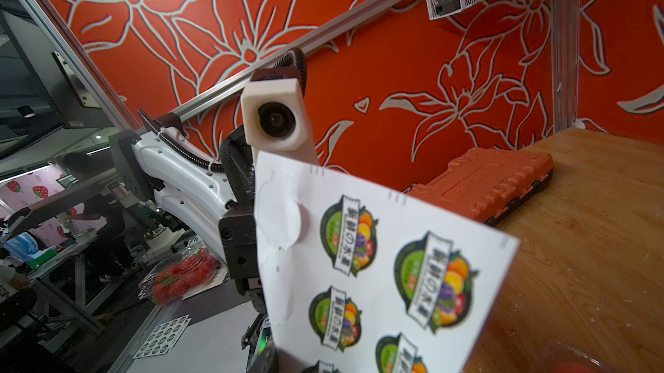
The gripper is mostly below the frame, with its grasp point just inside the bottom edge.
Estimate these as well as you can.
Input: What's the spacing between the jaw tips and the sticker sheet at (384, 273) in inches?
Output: Measured from the fingertips, the sticker sheet at (384, 273) is 2.1 inches away.
